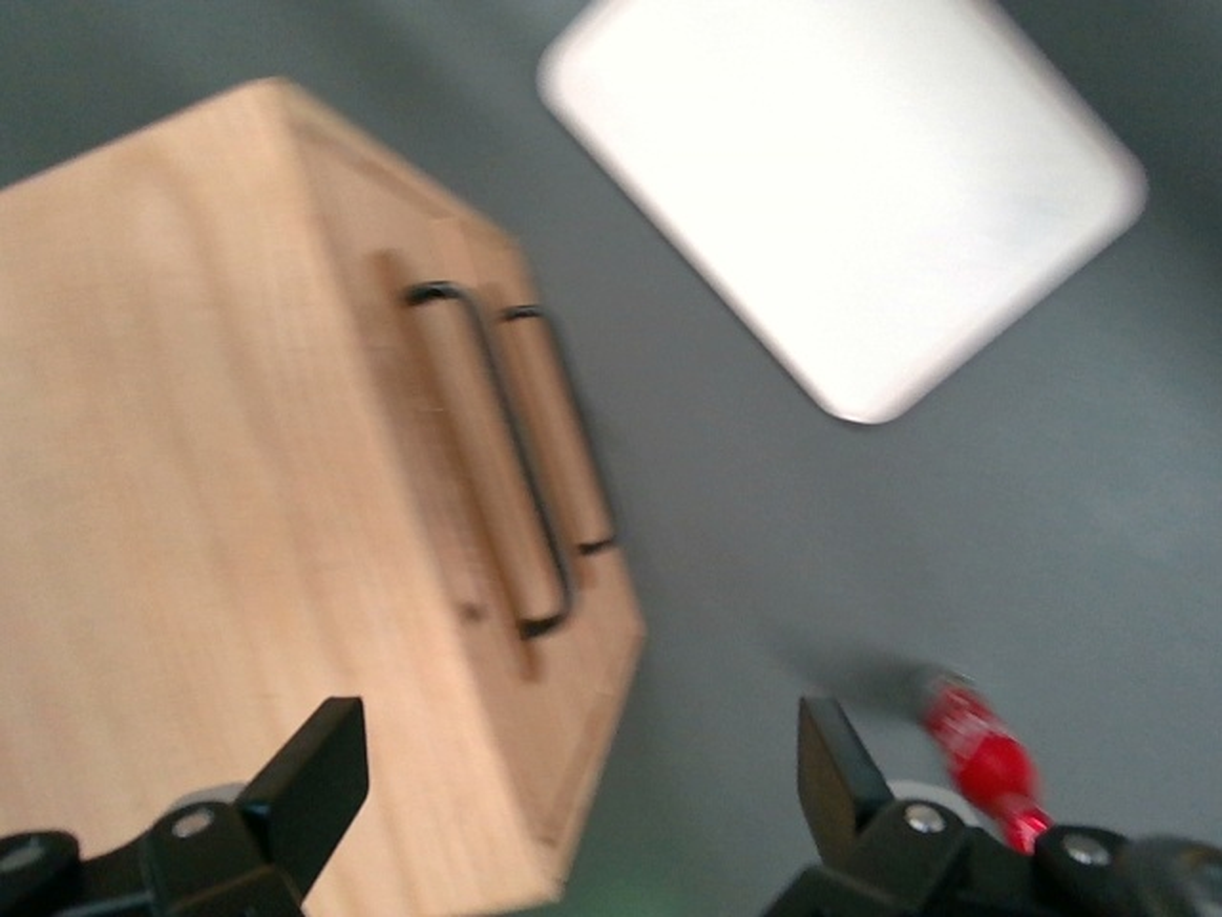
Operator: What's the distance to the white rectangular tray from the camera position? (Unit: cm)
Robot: 55.6 centimeters
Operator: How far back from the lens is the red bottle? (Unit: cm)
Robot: 48.6 centimeters
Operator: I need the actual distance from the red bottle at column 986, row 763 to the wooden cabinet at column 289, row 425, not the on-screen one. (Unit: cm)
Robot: 47.5 centimeters
